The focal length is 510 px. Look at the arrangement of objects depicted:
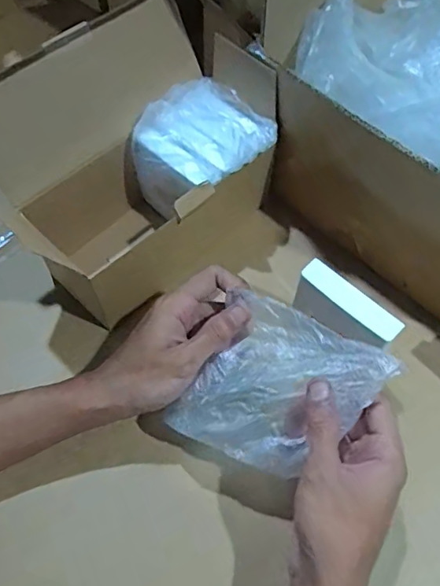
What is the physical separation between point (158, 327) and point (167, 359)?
0.98 inches

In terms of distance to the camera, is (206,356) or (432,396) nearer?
(206,356)

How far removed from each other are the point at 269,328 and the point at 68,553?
221 millimetres

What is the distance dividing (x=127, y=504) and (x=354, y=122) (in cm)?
34.1

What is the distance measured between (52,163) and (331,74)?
0.817 ft

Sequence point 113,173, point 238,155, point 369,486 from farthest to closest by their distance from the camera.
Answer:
1. point 113,173
2. point 238,155
3. point 369,486

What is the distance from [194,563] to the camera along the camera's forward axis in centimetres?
37.7

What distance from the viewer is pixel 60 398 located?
0.368 m

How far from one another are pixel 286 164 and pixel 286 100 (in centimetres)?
7.1

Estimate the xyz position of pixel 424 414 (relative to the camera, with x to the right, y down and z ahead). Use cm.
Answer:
(17.4, 10.3, 42.9)

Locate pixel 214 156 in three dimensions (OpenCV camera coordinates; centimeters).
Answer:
(-0.5, -12.0, 44.5)

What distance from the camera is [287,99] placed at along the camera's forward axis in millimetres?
424

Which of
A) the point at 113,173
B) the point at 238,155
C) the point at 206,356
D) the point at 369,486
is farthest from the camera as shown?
the point at 113,173

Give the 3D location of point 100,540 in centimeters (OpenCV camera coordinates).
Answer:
(-8.9, 18.4, 38.2)

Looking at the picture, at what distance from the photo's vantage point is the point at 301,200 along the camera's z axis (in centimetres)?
50.5

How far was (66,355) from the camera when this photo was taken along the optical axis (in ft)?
1.556

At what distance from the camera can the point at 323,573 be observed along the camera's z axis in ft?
0.992

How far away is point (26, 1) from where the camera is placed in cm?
64.4

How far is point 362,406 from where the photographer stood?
13.59 inches

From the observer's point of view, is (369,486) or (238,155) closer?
(369,486)

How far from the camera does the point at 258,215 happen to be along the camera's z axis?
52.7 cm

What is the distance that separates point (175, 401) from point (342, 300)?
5.74 inches
